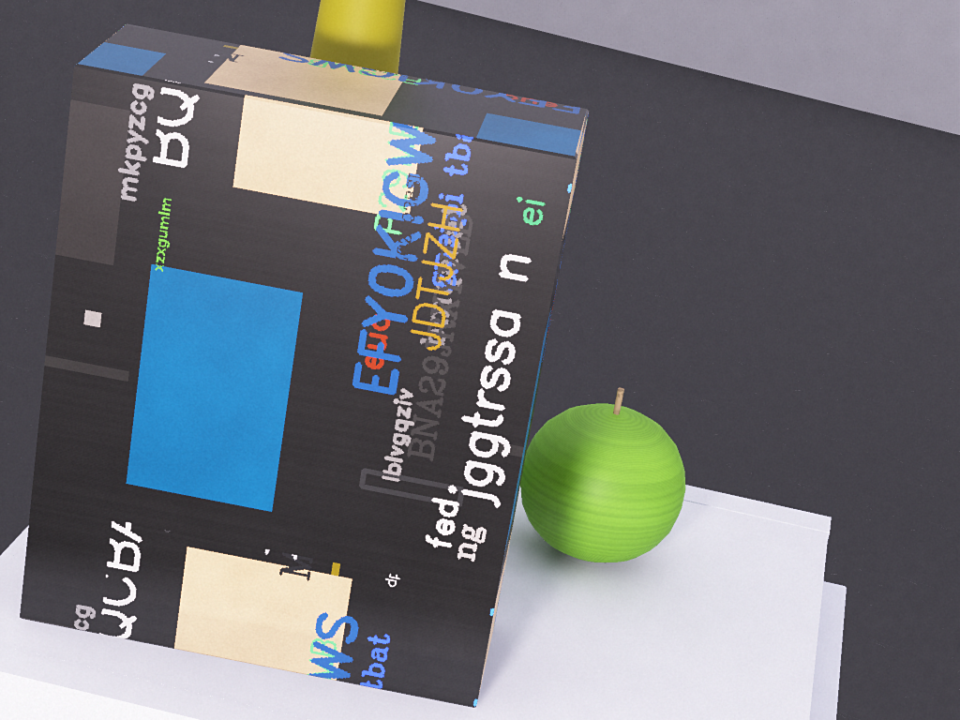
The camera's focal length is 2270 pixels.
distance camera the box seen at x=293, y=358 0.72 m.
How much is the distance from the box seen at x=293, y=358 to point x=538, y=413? 1.89 m.
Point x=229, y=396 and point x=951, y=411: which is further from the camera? Point x=951, y=411.
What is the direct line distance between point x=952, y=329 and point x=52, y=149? 1.29 m.
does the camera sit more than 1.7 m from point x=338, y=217 No.
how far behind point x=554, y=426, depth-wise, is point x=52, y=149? 2.37 m.
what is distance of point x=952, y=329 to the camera 3.14 m.
